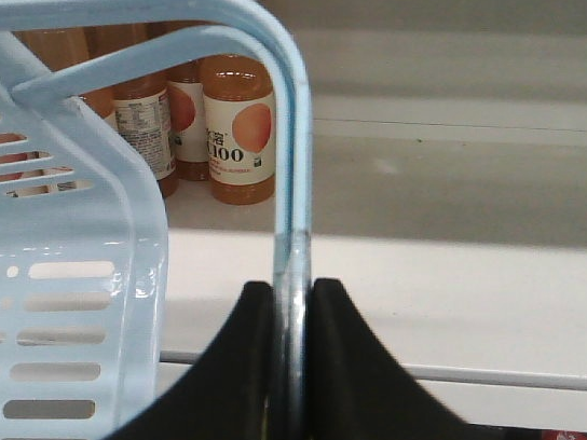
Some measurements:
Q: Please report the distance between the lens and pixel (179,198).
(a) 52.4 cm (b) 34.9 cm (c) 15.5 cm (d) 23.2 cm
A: a
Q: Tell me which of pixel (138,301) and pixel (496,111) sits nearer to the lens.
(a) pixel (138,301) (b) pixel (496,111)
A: a
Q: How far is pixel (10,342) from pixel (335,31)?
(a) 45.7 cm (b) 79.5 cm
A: a
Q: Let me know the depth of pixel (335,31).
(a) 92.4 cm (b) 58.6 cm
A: b
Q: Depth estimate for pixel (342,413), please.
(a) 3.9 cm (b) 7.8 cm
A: b
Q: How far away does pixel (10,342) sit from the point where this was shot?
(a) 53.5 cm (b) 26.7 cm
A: b
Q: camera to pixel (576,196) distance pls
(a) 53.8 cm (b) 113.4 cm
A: a
